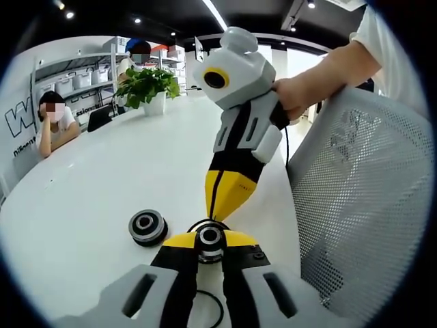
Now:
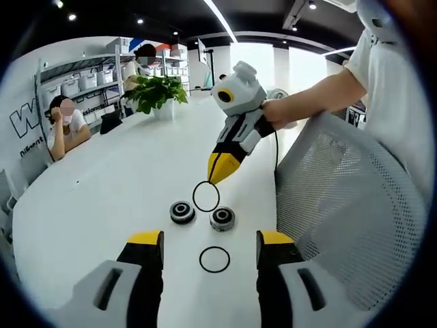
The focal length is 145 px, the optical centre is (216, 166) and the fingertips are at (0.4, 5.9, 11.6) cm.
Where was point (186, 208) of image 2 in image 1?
[153, 223]
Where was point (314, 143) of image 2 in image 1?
[337, 126]
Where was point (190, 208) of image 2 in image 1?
[159, 222]
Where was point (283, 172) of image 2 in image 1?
[297, 167]
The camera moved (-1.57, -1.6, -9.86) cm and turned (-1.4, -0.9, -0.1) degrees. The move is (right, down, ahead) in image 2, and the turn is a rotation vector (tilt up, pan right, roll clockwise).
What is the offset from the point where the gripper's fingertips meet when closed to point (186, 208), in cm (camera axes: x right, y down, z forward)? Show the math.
In image 1: (153, 223)
Lens distortion: too large to triangulate
Depth by eye ≈ 24.2 cm
Right of the camera ≈ -5.1 cm
Down from the camera ≈ 7.3 cm
Offset = (right, down, depth) − fingertips = (-5.1, 7.3, 24.2) − (0.4, 5.9, 11.6) = (-5.5, 1.4, 12.6) cm
Between the fingers? no
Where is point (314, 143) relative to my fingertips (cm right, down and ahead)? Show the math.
In image 1: (337, 126)
Lens distortion: too large to triangulate
Depth by eye ≈ 24.4 cm
Right of the camera ≈ 20.2 cm
Down from the camera ≈ -4.7 cm
Offset = (right, down, depth) − fingertips = (20.2, -4.7, 24.4) − (0.4, 5.9, 11.6) = (19.8, -10.6, 12.8) cm
Between the fingers? no
